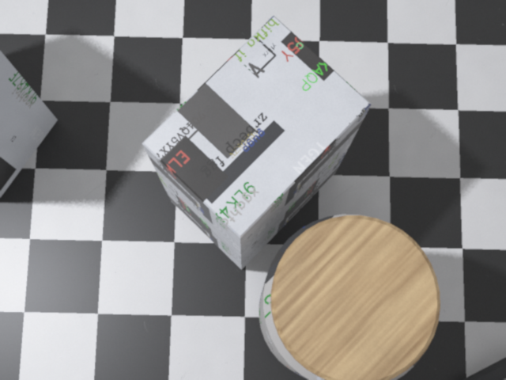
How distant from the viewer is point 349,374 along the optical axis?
368 millimetres

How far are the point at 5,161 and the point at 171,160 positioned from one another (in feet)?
0.573

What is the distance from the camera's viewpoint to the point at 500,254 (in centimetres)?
52.8

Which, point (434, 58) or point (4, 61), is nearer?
point (4, 61)

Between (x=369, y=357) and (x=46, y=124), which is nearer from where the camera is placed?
(x=369, y=357)

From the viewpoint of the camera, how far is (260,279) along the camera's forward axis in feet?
1.715

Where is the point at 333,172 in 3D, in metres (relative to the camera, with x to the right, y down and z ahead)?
(0.053, -0.011, 0.522)

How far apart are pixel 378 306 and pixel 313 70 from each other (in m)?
0.119

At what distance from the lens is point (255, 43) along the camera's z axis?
389mm

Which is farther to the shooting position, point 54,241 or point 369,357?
point 54,241

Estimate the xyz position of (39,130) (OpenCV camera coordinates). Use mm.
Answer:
(-142, -40, 523)

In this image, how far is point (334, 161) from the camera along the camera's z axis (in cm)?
45.9

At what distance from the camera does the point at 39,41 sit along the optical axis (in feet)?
1.816

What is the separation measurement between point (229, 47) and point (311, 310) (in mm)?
244

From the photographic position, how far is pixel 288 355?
0.387m

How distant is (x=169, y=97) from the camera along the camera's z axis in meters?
0.547

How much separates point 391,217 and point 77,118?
225mm
